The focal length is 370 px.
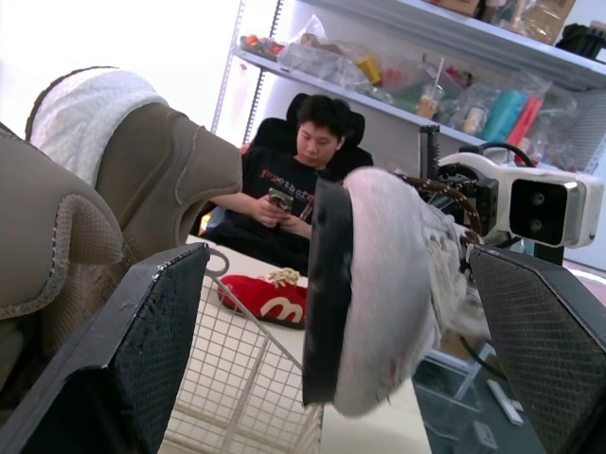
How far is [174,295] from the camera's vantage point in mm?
79

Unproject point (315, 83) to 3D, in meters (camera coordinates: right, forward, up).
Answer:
(0.044, 1.382, 0.533)

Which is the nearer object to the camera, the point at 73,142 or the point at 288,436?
the point at 73,142

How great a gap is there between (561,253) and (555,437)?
0.23m

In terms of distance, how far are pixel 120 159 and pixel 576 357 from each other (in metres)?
0.22

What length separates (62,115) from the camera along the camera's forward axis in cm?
20.1

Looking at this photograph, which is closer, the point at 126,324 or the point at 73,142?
the point at 126,324

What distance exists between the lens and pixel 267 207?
110.4 centimetres

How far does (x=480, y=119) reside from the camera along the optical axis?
1.34 metres

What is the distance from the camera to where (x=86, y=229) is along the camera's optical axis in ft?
0.35

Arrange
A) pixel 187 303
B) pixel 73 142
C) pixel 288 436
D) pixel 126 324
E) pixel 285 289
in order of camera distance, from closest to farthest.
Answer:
pixel 126 324 < pixel 187 303 < pixel 73 142 < pixel 288 436 < pixel 285 289

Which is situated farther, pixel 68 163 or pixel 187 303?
pixel 68 163

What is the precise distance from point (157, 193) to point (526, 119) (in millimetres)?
1463

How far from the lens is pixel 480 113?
4.372ft

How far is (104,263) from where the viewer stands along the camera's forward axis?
0.12 metres

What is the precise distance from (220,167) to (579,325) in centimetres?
19.8

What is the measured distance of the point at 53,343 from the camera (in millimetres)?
136

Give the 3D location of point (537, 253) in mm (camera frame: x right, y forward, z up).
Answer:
(164, 260, -18)

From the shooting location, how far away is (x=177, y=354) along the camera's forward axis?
0.08 metres

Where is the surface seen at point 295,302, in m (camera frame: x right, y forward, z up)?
(-0.012, 0.572, -0.115)

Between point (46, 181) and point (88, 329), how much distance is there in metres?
0.06

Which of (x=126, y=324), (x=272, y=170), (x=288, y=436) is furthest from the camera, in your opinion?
(x=272, y=170)
